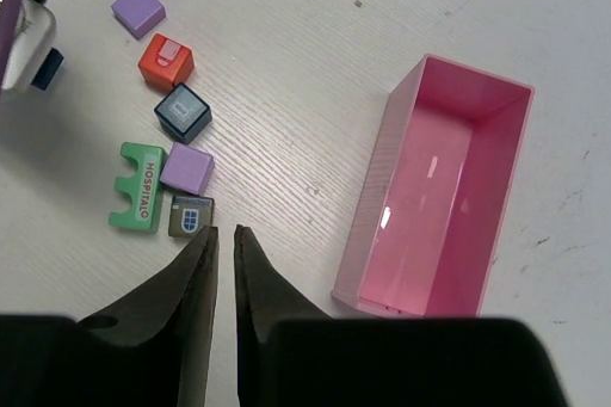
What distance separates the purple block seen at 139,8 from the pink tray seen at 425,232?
~28 cm
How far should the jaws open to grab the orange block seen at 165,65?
~4 cm
